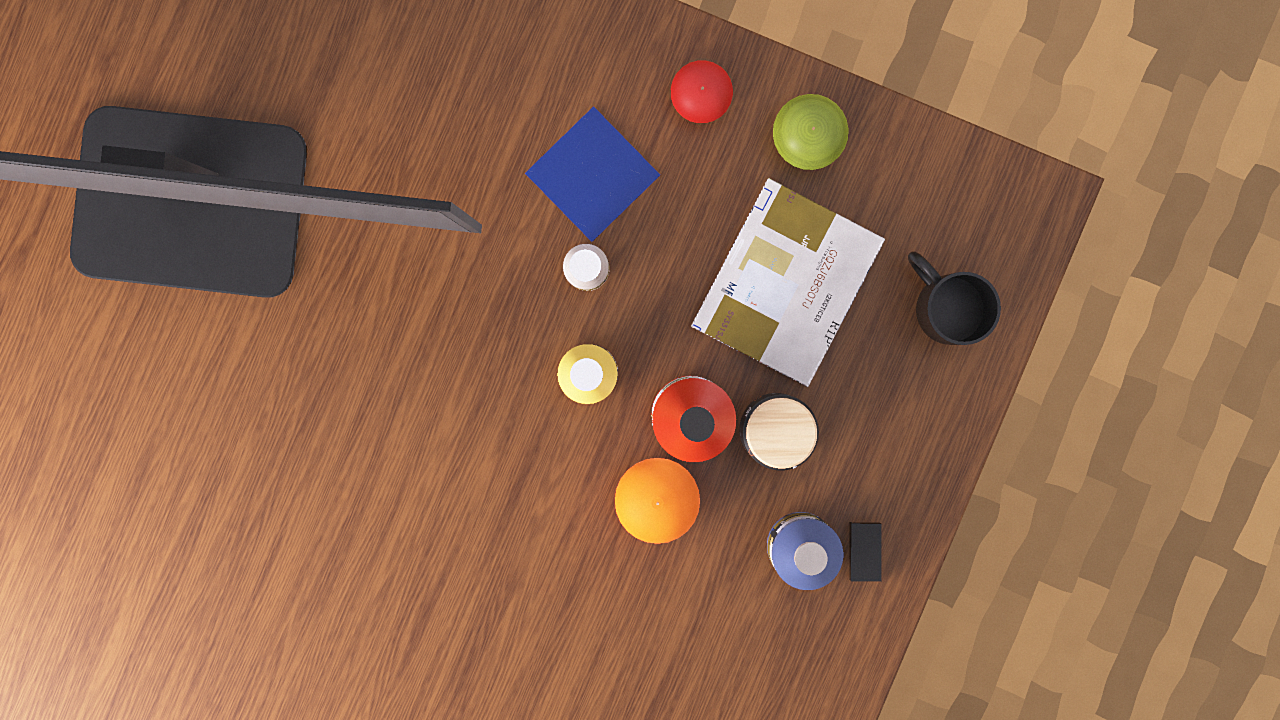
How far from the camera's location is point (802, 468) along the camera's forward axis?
240.3cm

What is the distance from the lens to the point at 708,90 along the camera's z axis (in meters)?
2.345

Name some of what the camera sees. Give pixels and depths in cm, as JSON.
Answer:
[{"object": "bottle", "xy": [693, 418], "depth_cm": 210.2}]

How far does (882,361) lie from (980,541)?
2.585 feet

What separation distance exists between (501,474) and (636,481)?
5.86 inches

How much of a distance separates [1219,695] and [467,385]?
123.6cm

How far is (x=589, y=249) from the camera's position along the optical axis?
232.0 cm

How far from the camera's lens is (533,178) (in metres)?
2.399

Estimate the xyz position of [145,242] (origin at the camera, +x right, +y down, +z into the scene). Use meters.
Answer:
(-0.484, -0.115, 2.392)

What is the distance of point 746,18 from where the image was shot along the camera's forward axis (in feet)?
10.251

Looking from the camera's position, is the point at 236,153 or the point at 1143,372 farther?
the point at 1143,372

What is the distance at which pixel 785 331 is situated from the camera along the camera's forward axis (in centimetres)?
237.6

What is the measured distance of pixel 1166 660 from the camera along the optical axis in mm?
3130

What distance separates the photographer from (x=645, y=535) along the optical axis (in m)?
2.343

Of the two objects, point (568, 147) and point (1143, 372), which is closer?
point (568, 147)

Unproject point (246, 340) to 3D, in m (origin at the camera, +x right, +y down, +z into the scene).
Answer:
(-0.387, -0.019, 2.402)

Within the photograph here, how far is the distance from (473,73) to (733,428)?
46.4 centimetres
